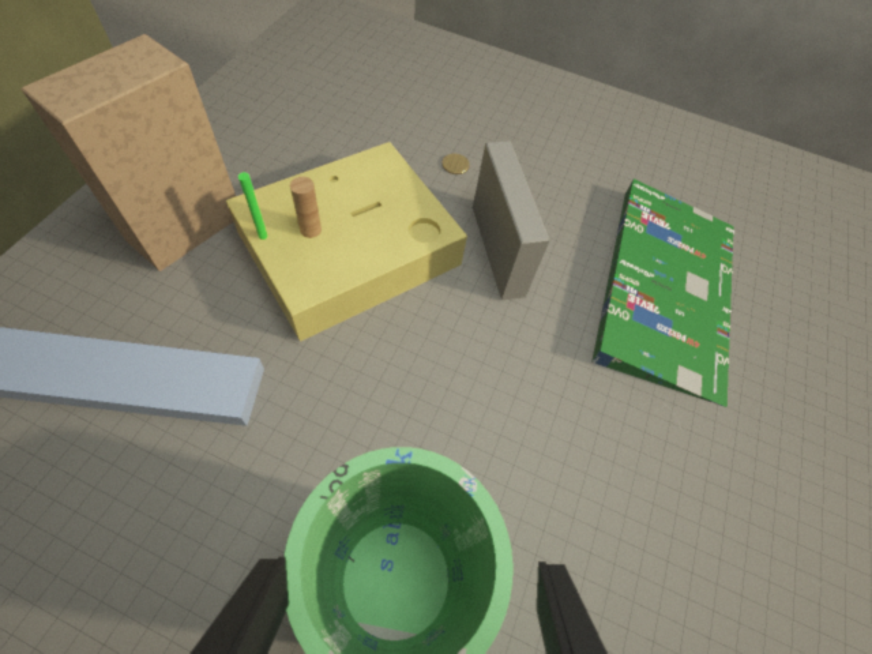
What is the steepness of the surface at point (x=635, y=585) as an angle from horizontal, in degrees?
0 degrees
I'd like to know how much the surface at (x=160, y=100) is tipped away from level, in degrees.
90 degrees
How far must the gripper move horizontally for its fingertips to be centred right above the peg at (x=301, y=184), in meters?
0.193 m
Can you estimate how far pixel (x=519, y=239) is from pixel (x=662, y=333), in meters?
0.107 m
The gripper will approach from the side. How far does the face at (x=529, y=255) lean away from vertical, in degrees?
0 degrees
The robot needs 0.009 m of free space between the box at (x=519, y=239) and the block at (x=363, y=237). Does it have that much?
yep
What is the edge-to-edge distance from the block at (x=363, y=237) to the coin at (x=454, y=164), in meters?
0.037 m
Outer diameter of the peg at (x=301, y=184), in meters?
0.012 m
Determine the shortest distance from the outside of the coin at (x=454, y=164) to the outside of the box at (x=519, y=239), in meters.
0.032 m
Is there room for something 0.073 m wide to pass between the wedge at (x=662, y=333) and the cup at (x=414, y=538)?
yep
